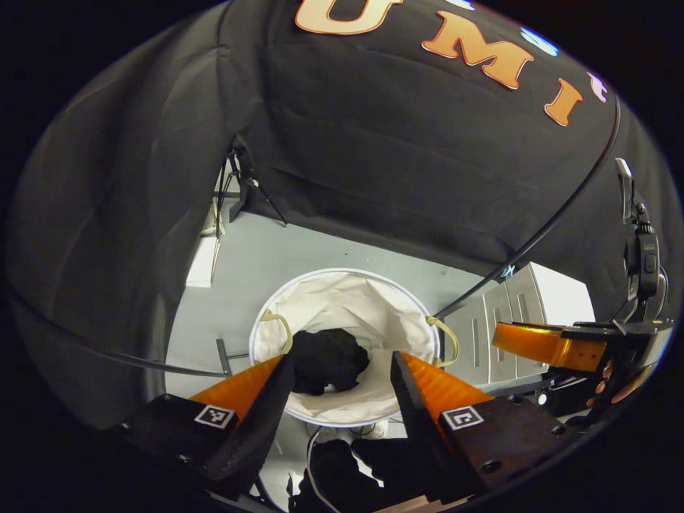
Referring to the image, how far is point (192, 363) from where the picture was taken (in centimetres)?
63.2

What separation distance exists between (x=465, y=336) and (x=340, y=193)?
0.81 metres

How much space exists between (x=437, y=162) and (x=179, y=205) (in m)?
0.90

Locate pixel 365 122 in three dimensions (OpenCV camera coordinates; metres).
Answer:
(0.076, -0.490, 0.611)

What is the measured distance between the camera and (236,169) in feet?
2.50

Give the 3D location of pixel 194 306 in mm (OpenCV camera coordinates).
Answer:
(-584, 219, 743)

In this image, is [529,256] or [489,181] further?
[529,256]

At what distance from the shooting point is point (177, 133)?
46.0 cm

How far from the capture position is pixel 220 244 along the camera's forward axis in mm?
886

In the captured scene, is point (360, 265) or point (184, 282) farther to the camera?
point (360, 265)

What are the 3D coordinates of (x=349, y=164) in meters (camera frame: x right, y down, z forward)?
(0.027, -0.376, 0.764)

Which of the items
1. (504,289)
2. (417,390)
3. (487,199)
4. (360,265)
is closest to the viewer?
(417,390)

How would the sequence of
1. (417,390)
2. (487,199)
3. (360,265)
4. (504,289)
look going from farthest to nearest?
(360,265) → (487,199) → (504,289) → (417,390)

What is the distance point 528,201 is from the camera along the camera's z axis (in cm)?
68.6

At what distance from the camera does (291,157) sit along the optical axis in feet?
2.54

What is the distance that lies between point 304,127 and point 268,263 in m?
0.62

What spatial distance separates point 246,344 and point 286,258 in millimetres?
430

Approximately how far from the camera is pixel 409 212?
35.10 inches

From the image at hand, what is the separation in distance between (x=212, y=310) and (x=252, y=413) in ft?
2.74

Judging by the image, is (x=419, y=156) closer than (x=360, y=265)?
Yes

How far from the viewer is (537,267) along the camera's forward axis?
1.649 ft

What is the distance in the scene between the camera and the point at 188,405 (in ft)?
0.20

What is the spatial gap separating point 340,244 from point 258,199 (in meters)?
0.43
